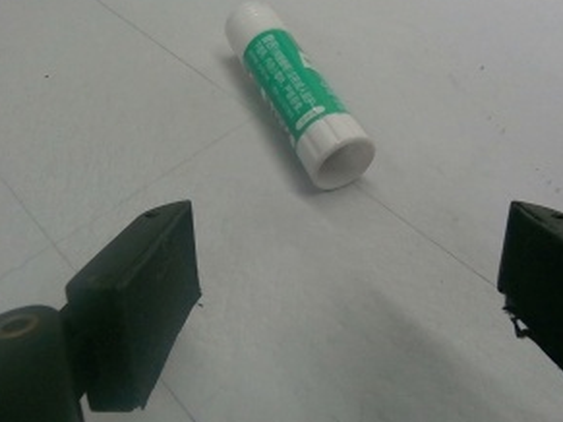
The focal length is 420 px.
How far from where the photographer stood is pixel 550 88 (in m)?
0.197

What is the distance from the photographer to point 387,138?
177mm

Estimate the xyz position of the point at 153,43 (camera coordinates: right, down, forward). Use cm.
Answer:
(-6.4, -8.4, 21.4)

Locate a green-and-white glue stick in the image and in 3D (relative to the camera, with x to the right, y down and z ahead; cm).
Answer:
(298, 88), at (0.7, -4.6, 15.6)

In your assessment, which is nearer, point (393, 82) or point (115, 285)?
point (115, 285)

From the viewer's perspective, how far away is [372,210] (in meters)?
0.157

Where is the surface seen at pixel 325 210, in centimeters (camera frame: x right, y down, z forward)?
(1.7, 0.0, 15.7)

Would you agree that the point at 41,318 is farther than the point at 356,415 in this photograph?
No

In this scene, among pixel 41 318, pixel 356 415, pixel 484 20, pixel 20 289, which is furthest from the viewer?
pixel 484 20

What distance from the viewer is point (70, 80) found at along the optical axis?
19.8cm

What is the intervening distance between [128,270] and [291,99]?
104mm

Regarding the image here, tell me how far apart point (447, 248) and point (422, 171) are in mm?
36

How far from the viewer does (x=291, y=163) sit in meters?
0.169

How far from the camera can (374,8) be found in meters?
0.235

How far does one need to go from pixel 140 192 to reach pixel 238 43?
0.253 ft

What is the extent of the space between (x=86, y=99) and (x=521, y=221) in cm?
18.0

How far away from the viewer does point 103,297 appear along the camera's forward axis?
65mm

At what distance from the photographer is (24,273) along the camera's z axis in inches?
5.66
